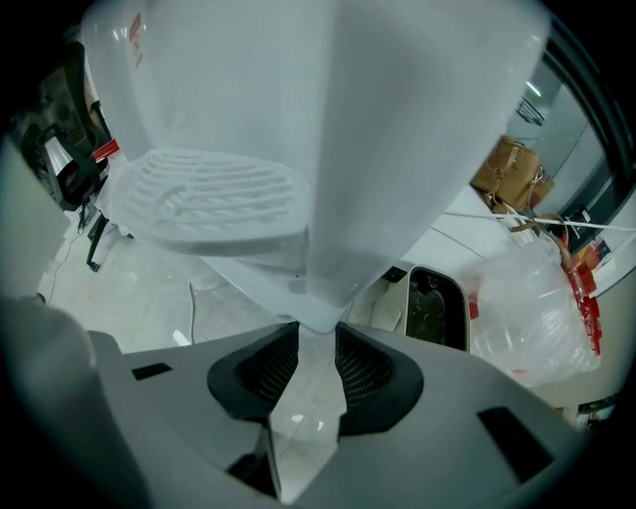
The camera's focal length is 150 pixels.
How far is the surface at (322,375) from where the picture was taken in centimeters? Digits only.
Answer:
35.6
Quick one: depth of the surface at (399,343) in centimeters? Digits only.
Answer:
6.9
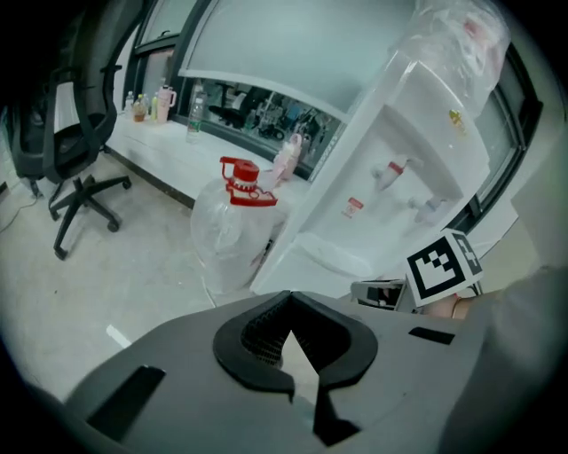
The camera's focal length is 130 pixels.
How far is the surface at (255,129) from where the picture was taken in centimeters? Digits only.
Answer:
79.9
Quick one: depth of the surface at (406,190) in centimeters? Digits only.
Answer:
19.7
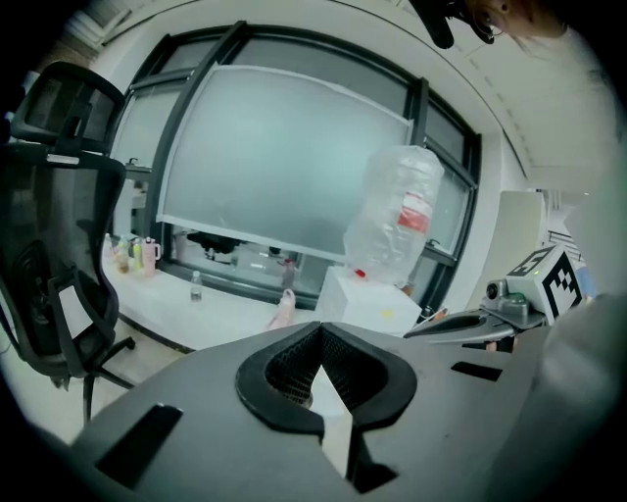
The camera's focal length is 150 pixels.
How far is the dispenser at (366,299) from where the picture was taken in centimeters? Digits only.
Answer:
39.2
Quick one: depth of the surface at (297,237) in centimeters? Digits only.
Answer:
95.9
